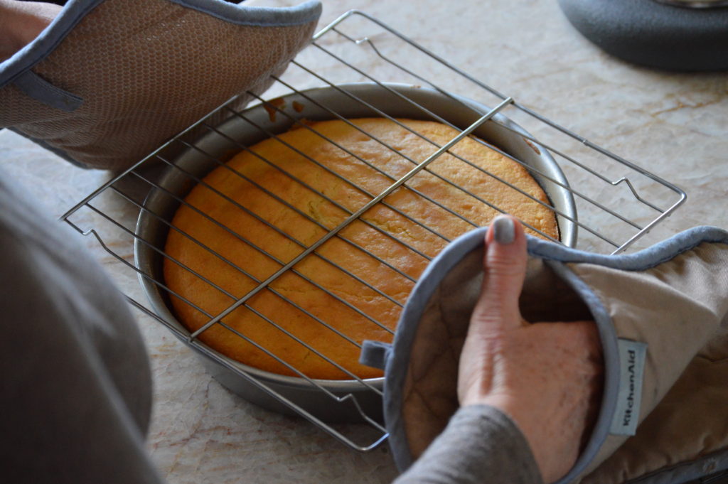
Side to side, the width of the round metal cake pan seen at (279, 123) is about 8.6 in.
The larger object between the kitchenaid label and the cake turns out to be the cake.
